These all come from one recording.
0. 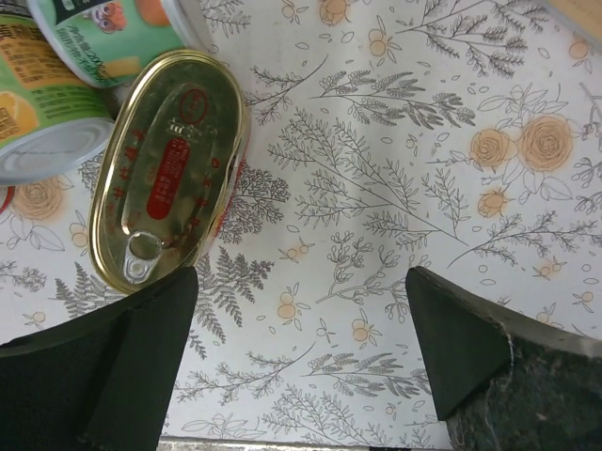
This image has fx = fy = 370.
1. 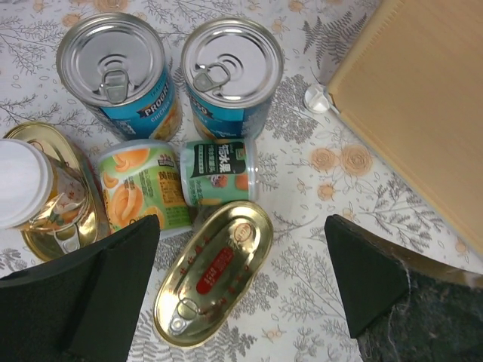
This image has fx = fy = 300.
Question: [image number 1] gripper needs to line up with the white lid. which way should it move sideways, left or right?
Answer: Left.

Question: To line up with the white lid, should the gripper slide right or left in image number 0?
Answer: Left.

